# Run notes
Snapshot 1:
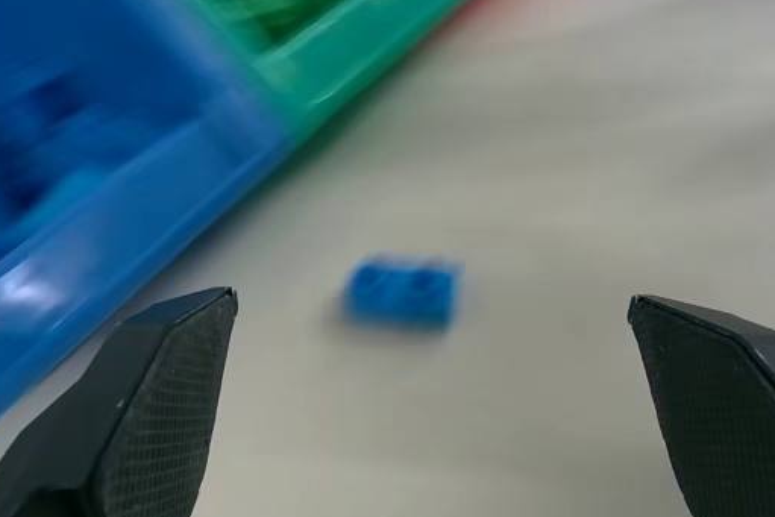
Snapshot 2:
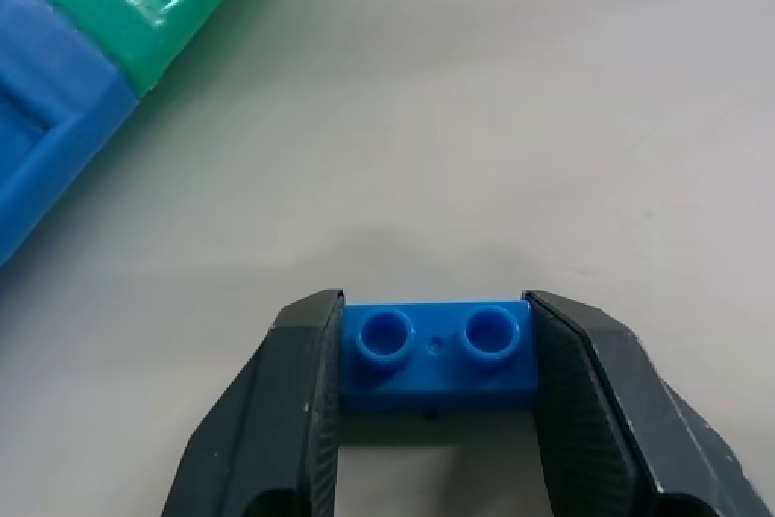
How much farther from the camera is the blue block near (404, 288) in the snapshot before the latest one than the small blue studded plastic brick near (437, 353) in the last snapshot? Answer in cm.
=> 9 centimeters
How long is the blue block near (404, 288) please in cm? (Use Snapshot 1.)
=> About 3 centimeters
